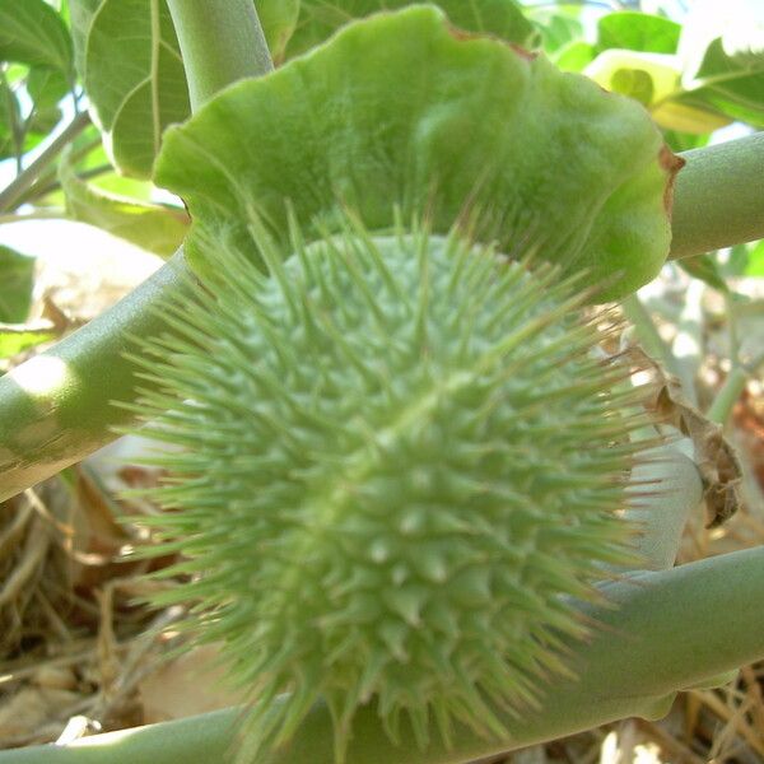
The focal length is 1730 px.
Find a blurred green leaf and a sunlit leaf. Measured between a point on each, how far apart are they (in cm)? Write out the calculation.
Blurred green leaf: pixel (124, 214), depth ≈ 34.2 cm
Sunlit leaf: pixel (653, 88), depth ≈ 36.5 cm
Offset in the image plane ≈ 11.2 cm
Depth offset = 36.5 - 34.2 = 2.3 cm
Distance = √(offset in the image plane² + depth offset²) = √(11.2² + 2.3²) = 11.4 cm
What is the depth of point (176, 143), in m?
0.255
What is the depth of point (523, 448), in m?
0.232
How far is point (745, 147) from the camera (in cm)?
27.7
